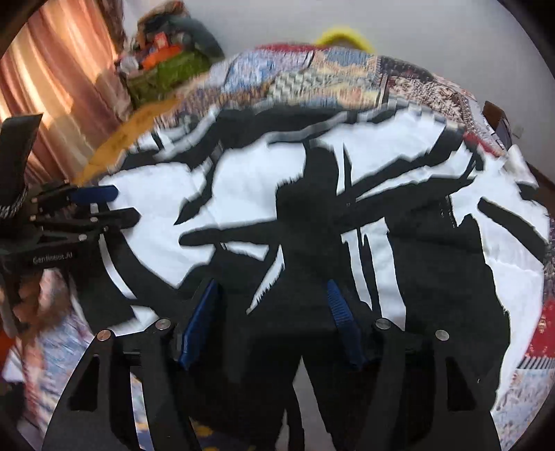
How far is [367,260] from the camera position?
107 mm

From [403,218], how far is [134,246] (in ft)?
0.644

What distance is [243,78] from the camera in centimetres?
44.0

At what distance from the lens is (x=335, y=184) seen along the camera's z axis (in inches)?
5.13

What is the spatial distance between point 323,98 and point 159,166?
218 millimetres

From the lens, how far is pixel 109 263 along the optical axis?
143 millimetres

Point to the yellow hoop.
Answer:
(343, 36)

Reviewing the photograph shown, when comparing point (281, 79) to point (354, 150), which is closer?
point (354, 150)

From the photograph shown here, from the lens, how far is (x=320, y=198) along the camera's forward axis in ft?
0.425

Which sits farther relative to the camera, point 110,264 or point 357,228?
point 110,264

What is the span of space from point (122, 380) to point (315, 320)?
0.092m

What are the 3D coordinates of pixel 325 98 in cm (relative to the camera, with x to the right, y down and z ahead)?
(7.0, -17.2, 23.6)

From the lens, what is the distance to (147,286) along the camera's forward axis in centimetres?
13.0

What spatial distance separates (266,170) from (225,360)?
12.5 centimetres

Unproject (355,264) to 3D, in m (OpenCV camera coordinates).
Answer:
(0.045, 0.018, 0.109)

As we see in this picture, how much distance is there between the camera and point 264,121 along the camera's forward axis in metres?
0.177

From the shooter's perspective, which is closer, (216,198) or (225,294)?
(225,294)

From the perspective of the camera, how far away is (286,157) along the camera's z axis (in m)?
0.151
